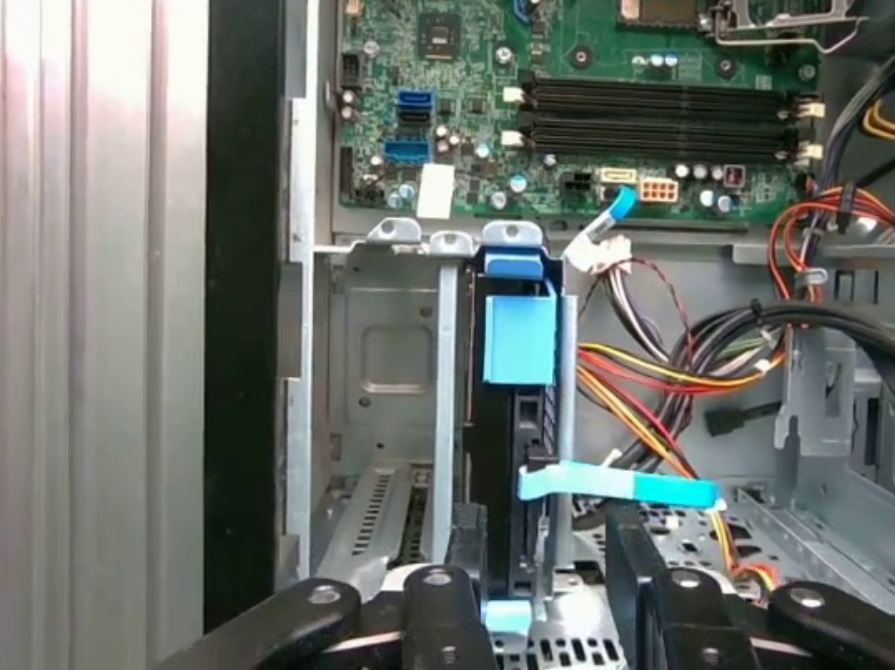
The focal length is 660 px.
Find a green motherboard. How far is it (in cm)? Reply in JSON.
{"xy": [481, 34], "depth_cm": 32.9}
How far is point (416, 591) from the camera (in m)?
0.11
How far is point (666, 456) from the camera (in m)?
0.28
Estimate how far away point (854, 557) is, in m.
0.29
